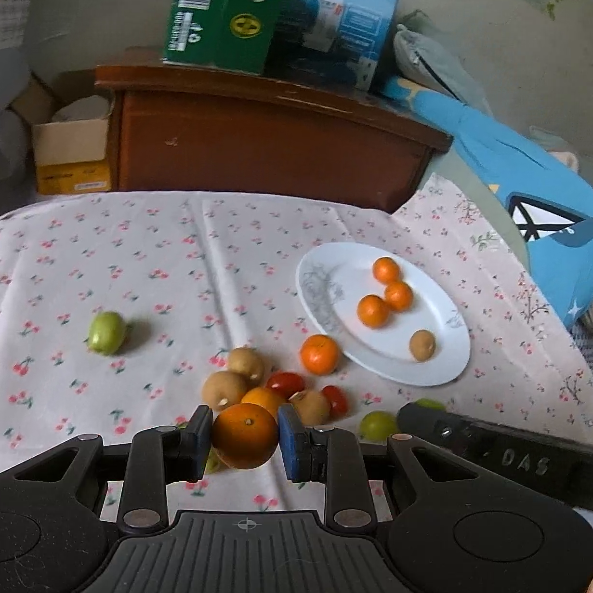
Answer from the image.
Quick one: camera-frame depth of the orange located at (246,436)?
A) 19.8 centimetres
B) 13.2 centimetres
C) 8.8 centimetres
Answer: B
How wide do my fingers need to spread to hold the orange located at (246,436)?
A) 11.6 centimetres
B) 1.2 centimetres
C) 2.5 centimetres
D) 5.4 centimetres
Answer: C
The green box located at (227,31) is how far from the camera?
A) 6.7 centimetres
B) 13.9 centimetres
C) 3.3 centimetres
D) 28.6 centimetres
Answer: D
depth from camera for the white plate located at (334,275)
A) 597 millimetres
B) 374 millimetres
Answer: B
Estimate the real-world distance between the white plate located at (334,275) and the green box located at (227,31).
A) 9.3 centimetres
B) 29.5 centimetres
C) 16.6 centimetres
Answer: B
